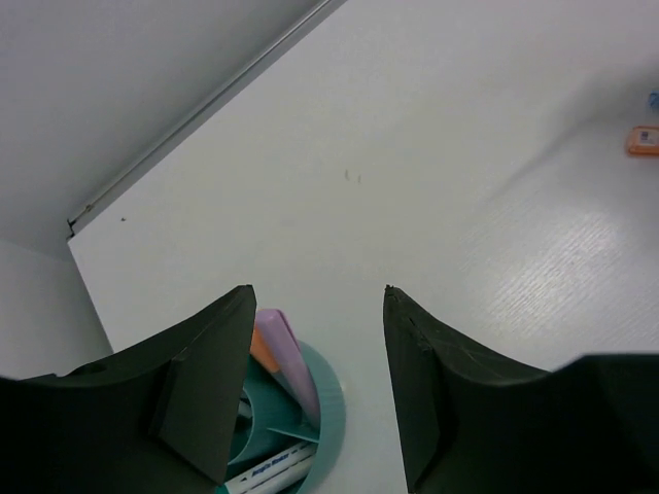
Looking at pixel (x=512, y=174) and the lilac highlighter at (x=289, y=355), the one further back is pixel (x=512, y=174).
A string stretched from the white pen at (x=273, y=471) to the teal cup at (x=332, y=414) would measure 0.062 m.
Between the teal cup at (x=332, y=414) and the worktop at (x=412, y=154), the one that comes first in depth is the teal cup.
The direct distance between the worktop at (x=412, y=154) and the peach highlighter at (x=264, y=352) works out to 0.269 m.
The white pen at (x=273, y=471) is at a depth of 0.309 m.
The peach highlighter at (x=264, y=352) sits 0.308 m from the camera.
